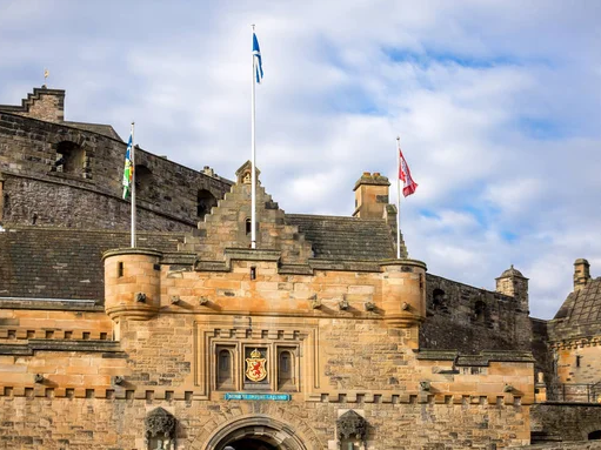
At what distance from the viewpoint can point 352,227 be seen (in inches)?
2148

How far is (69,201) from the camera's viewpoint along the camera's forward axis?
202 feet

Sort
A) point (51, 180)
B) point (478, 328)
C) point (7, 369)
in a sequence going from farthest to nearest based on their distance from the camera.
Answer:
point (478, 328), point (51, 180), point (7, 369)

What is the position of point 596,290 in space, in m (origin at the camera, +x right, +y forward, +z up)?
(12.25, 79.89, -2.72)

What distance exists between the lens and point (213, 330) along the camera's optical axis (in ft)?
152

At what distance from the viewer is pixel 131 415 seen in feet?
150

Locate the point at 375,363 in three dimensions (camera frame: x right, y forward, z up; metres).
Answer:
(1.84, 47.12, -3.39)

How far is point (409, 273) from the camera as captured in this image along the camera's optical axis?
47.5 m

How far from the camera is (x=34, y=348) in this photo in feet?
148

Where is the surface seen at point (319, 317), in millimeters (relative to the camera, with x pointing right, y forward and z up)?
(459, 47039, -2266)

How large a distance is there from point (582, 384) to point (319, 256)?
24.1 meters

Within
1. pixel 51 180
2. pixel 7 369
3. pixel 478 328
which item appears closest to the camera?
pixel 7 369

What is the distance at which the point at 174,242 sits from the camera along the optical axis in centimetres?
5353

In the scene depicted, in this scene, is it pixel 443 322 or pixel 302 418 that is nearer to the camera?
pixel 302 418

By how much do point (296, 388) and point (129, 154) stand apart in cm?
832

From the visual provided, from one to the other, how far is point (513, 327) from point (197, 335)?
3271cm

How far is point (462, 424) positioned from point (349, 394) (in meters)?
2.92

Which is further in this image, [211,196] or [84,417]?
[211,196]

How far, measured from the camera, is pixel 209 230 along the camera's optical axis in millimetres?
49009

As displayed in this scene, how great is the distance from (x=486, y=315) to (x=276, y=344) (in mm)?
29768

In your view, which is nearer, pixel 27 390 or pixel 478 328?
pixel 27 390

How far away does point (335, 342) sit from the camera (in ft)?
154

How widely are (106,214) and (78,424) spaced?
18143 millimetres
